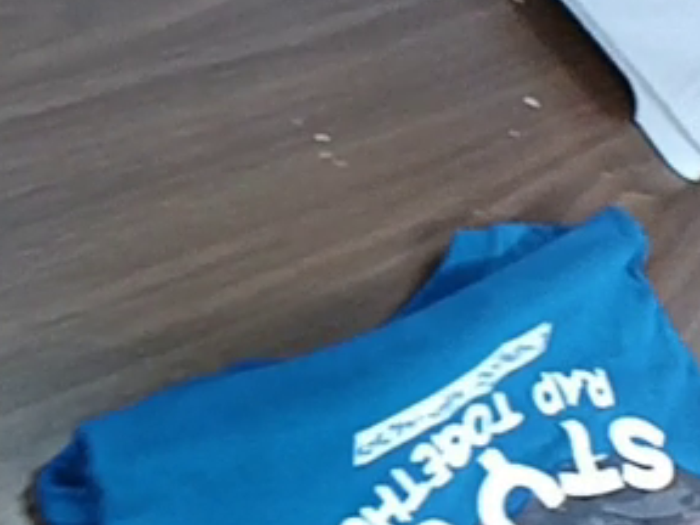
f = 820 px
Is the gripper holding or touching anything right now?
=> no, nothing visible in its grip
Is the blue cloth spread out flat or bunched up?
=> bunched up, loosely folded
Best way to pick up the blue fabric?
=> pinch a raised edge and lift gently
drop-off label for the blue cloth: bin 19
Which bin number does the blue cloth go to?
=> bin 19
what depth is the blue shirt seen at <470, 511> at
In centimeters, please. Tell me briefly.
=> 24.5 centimetres from the camera.
